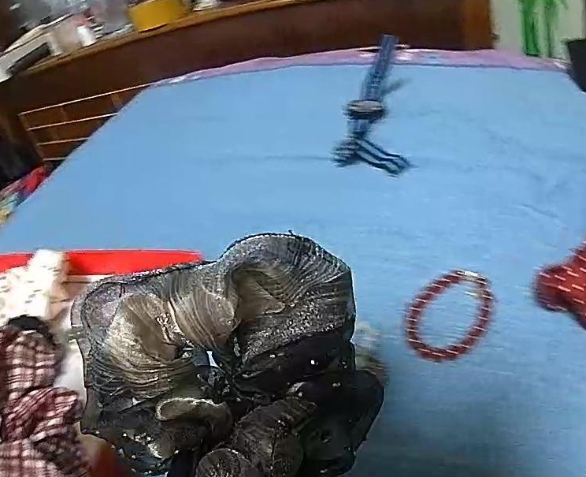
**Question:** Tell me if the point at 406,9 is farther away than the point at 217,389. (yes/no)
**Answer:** Yes.

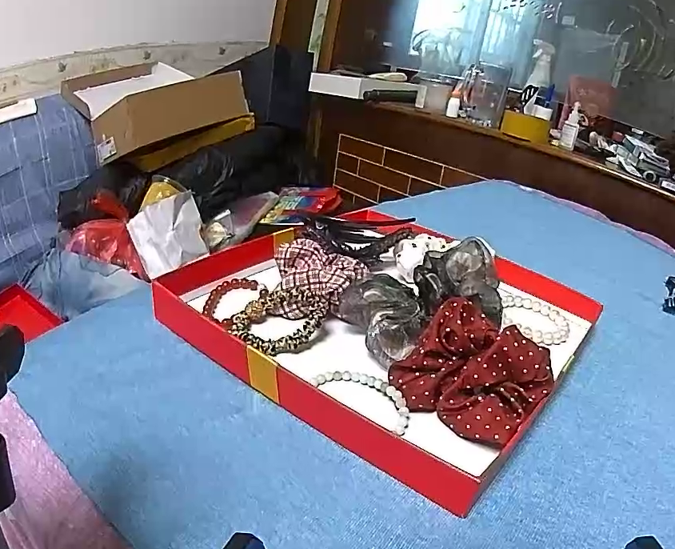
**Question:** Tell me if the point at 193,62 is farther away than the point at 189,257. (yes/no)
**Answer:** Yes.

